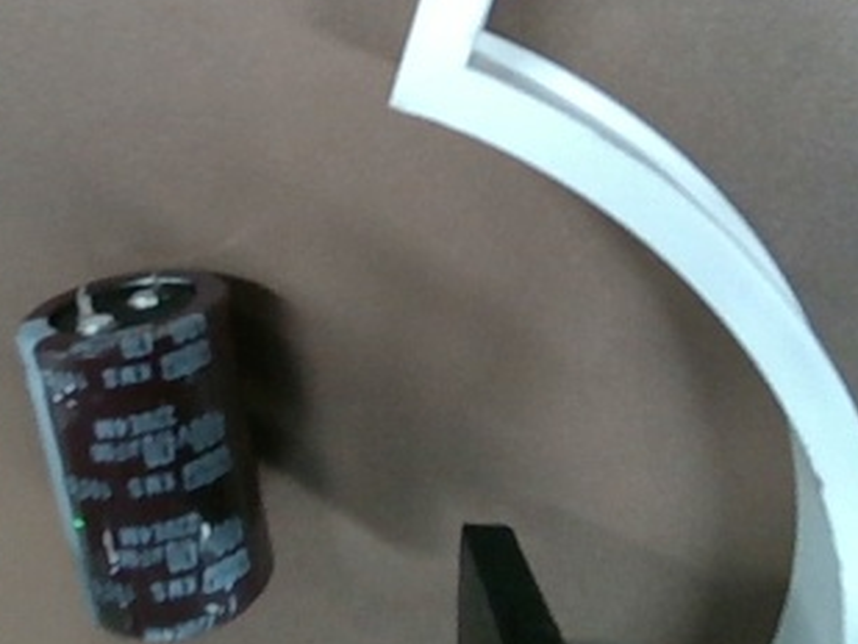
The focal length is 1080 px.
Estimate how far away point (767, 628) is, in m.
0.161
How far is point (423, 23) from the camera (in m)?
0.121
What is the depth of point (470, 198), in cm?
15.3
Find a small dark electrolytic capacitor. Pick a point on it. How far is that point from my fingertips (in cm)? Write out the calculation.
Where the fingertips would meet: at (210, 602), depth ≈ 16.4 cm
Small dark electrolytic capacitor: at (131, 370), depth ≈ 14.3 cm
Ahead = object depth - fingertip depth = 14.3 - 16.4 = -2.1 cm
Right of the fingertips ≈ -0.9 cm
Down from the fingertips ≈ -3.9 cm
Total distance = sqrt(ahead^2 + right^2 + down^2) = sqrt((-2.1)^2 + (-0.9)^2 + (-3.9)^2) = 4.5 cm
